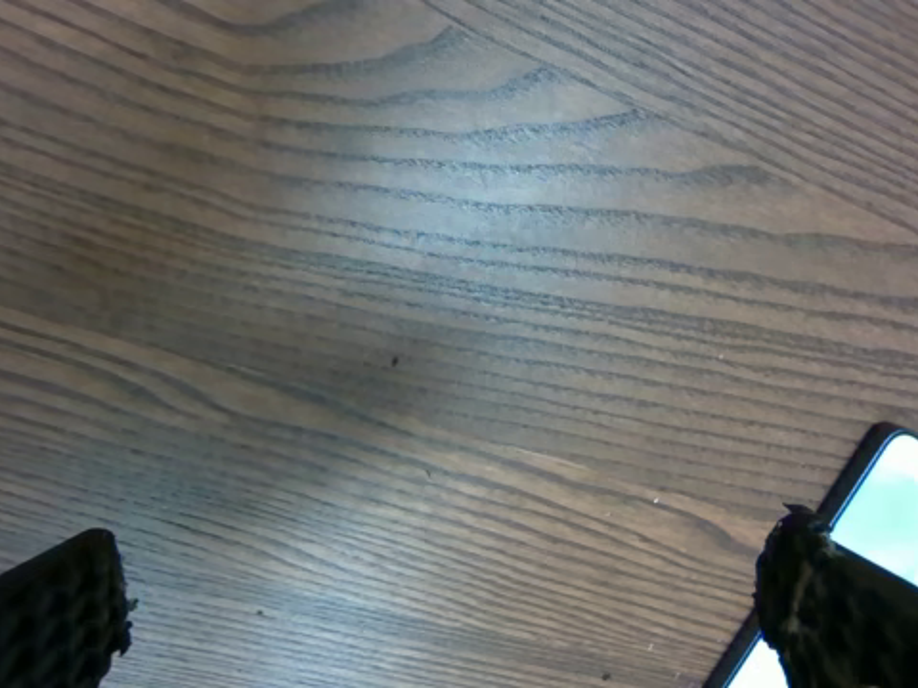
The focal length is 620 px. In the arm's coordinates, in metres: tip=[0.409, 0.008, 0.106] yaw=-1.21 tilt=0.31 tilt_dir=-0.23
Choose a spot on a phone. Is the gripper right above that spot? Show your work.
Phone: at (915, 507)
Going straight down, the gripper lands at: (365, 379)
Error right in the picture ≈ 0.216 m
Error up in the picture ≈ -0.057 m
Picture right, in the arm's axes = (cos(yaw), sin(yaw)) = (cos(-1.21), sin(-1.21)) = (0.353, -0.936)
Picture up, in the arm's axes = (-sin(yaw), cos(yaw)) = (0.936, 0.353)
Move = error right * picture right + error up * picture up = 0.216 * (0.353, -0.936) + (-0.057) * (0.936, 0.353) = (0.023, -0.222) m
Goal = tip + move = (0.409, 0.008) + (0.023, -0.222) = (0.432, -0.214) m
Length of the move = sqrt(0.023^2 + (-0.222)^2) = 0.223 m
Lined up (within 0.02 m)? 0.223 >= 0.02, so no
